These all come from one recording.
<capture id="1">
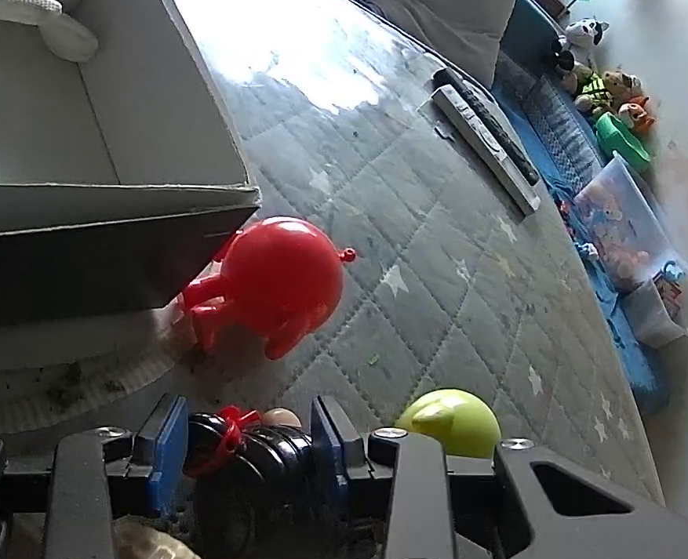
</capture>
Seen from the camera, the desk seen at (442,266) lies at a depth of 15.4 inches.
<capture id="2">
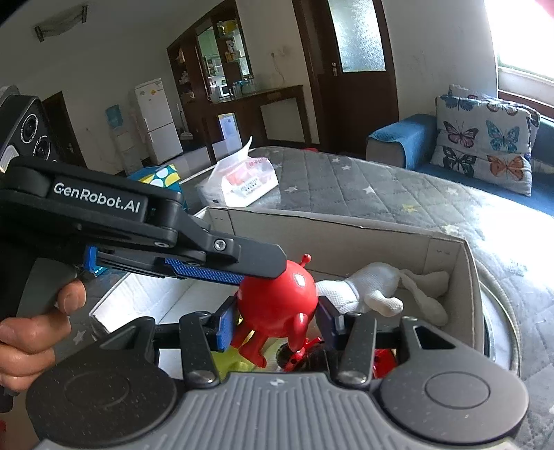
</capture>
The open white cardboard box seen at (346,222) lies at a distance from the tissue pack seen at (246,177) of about 9.7 inches.
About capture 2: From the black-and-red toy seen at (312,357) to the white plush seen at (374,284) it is 3.3 inches.
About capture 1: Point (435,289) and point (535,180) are 12.1 inches apart.
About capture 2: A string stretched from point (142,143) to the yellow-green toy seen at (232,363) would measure 178.7 inches.
